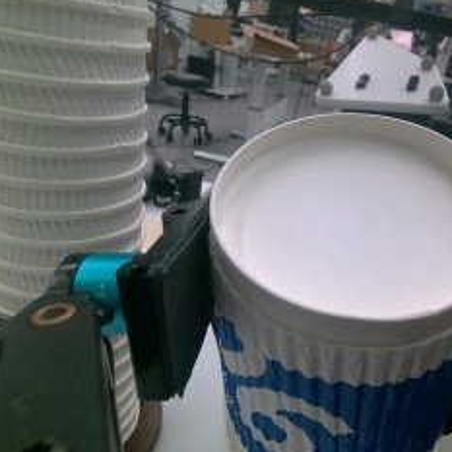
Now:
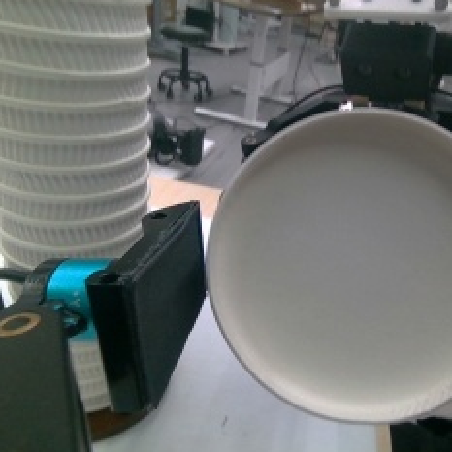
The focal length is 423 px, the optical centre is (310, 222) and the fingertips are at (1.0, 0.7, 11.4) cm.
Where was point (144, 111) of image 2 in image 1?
[140, 155]
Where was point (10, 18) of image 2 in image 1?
[9, 66]
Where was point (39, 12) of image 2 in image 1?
[38, 61]
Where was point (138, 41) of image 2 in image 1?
[136, 88]
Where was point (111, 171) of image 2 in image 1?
[105, 216]
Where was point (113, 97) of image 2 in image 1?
[109, 142]
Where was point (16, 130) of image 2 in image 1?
[9, 176]
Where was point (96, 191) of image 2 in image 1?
[88, 236]
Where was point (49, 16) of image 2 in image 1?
[48, 64]
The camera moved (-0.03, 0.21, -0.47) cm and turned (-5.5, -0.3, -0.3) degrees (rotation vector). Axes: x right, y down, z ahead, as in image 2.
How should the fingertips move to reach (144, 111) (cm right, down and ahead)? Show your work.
Match in image 1: (140, 155)
Lens distortion: small
With the camera's turn undone = (140, 155) rotated by (5.5, 0.3, 0.3) degrees = (140, 112)
Parallax in x = 140 - 144 = -4 px, too small to triangulate
Depth ≈ 21.5 cm
Right of the camera = (x - centre x) × depth / focal length = (144 - 310) × 21.5 / 423 = -8.4 cm
Down from the camera = (y - centre y) × depth / focal length = (111 - 222) × 21.5 / 423 = -5.6 cm
Offset = (right, down, depth) - fingertips = (-8.4, -5.6, 21.5) - (1.0, 0.7, 11.4) = (-9.4, -6.3, 10.1) cm
Between the fingers? no
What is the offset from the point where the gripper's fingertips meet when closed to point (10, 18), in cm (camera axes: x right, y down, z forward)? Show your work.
Match in image 1: (9, 66)
Lens distortion: small
With the camera's turn undone = (9, 66) rotated by (5.5, 0.3, 0.3) degrees = (1, 17)
Parallax in x = 1 - 10 = -9 px, too small to triangulate
Depth ≈ 16.1 cm
Right of the camera ≈ -11.6 cm
Down from the camera ≈ -7.9 cm
Offset = (right, down, depth) - fingertips = (-11.6, -7.9, 16.1) - (1.0, 0.7, 11.4) = (-12.6, -8.6, 4.7) cm
Between the fingers? no
